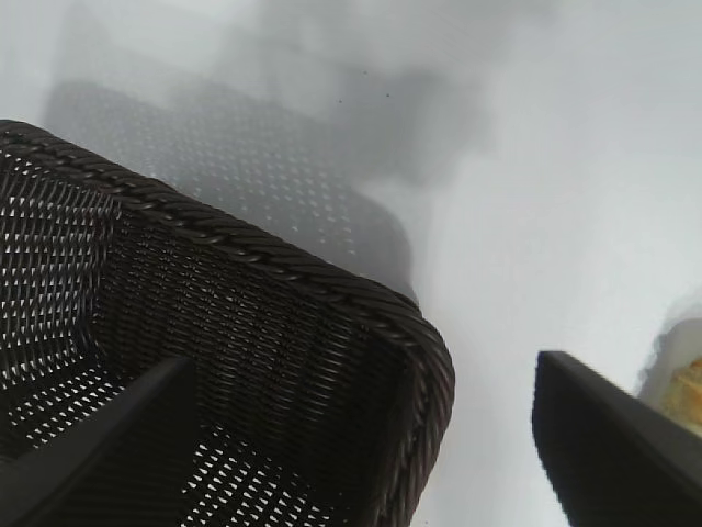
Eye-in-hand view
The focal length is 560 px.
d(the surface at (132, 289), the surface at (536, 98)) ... 11.7 inches
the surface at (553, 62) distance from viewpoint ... 12.9 inches
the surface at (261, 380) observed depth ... 14.7 inches
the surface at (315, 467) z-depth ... 14.2 inches
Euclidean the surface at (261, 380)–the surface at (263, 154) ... 5.9 inches
